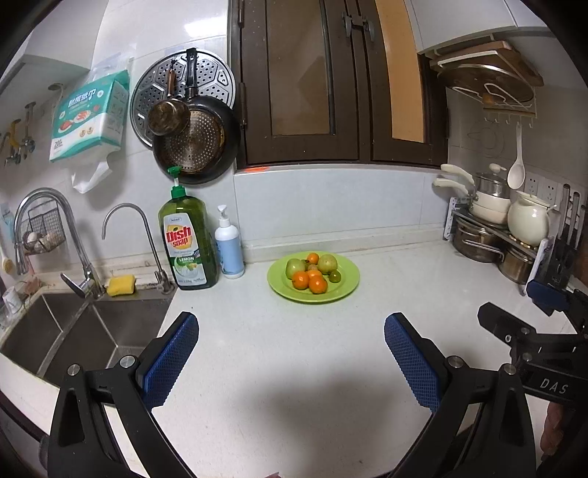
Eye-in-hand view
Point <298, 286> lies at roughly 49 cm from the camera.
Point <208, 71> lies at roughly 40 cm from the camera.
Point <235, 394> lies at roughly 28 cm from the camera.
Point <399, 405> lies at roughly 24 cm from the camera.
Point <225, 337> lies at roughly 38 cm from the camera.
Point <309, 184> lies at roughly 59 cm from the camera.
